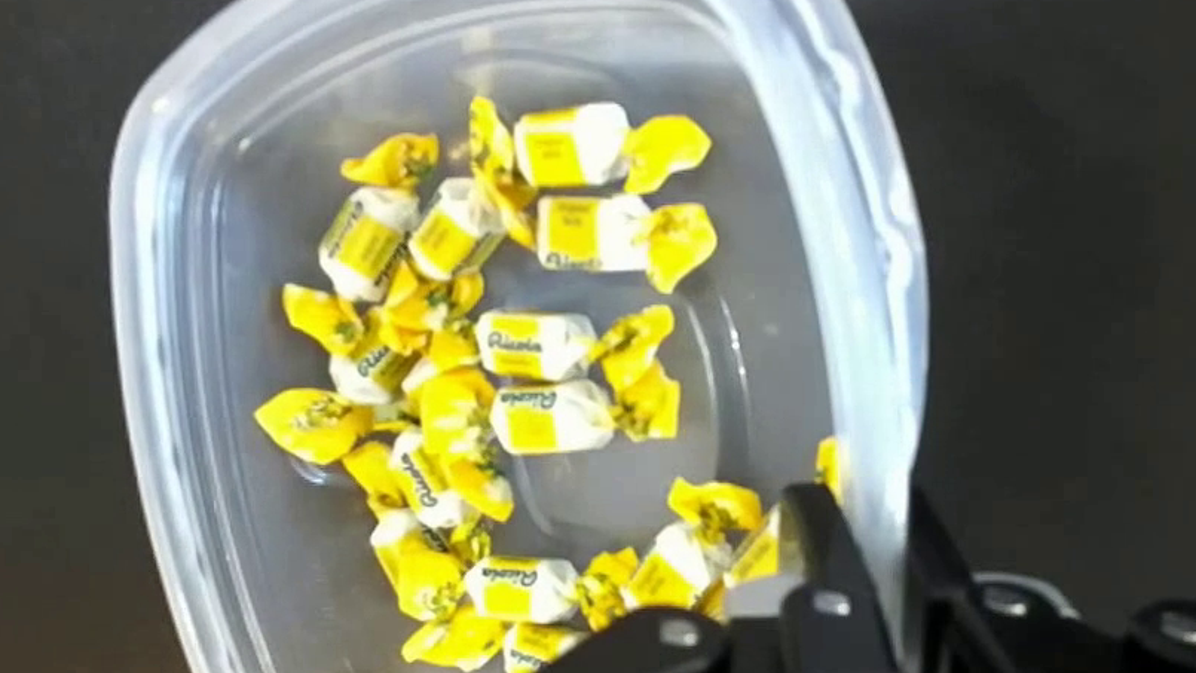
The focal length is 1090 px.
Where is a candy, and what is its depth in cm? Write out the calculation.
Pixel: (596, 232)
Edge pixels: (536, 228), (711, 253)
Size in pixels = √((711 - 536)² + (253 - 228)²) = 177 px
True size ≈ 4.1 cm
Distance from the camera = focal length · true size / size in pixels = 1090 · 4.1 / 177 = 25.2 cm
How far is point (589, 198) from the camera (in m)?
0.247
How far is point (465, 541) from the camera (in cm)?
26.5
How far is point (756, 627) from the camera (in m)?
0.133
